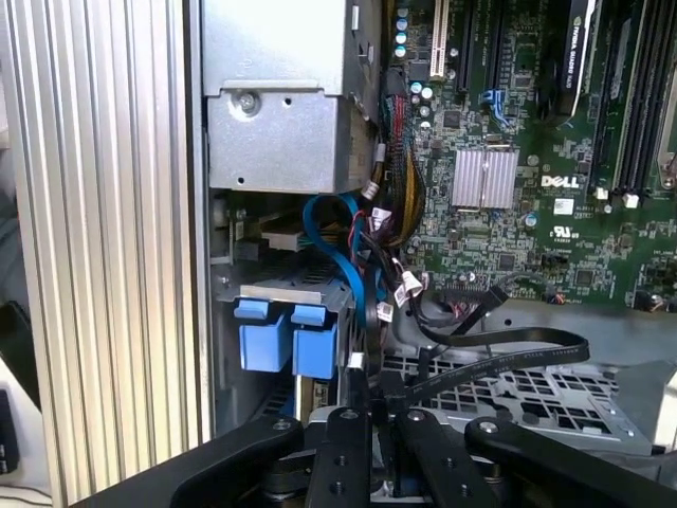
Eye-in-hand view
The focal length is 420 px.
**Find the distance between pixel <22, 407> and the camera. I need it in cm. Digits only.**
60.5

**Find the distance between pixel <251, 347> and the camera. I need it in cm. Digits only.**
22.6

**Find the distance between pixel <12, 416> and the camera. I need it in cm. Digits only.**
61.0

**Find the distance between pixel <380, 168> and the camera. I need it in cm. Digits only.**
32.4

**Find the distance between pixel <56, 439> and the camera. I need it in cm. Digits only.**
46.9

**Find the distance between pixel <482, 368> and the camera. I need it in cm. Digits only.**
18.5

